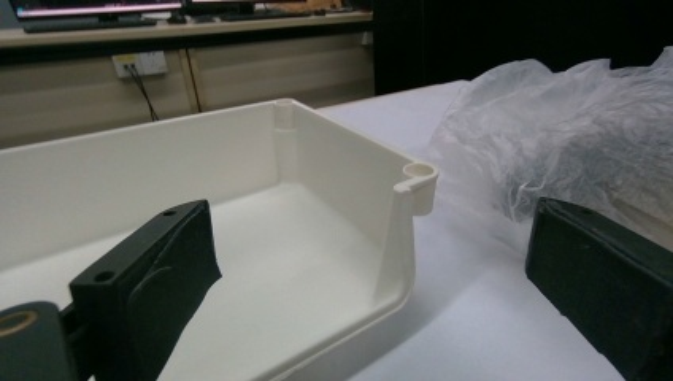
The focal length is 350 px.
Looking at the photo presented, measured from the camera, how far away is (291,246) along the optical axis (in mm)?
259

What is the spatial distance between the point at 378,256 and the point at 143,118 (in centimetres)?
140.0

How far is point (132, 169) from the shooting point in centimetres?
27.0

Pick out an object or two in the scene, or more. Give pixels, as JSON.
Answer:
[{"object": "bag", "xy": [573, 134]}]

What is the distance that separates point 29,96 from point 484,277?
1495mm

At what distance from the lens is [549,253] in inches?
3.37

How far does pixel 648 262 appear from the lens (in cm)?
6.5

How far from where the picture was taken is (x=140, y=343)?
0.198 ft

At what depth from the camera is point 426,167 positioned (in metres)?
0.193

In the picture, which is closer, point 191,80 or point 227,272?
point 227,272

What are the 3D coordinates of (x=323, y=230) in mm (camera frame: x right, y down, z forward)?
(-11, 32, 274)

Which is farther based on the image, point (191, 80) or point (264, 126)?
point (191, 80)

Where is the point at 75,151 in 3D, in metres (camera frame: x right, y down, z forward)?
(-0.189, -0.028, 0.247)

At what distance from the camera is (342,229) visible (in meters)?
0.275

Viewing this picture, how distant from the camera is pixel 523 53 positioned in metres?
1.237

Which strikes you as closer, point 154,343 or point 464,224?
point 154,343

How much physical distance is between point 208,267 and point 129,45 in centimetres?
139.4

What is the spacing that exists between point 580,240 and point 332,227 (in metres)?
0.210
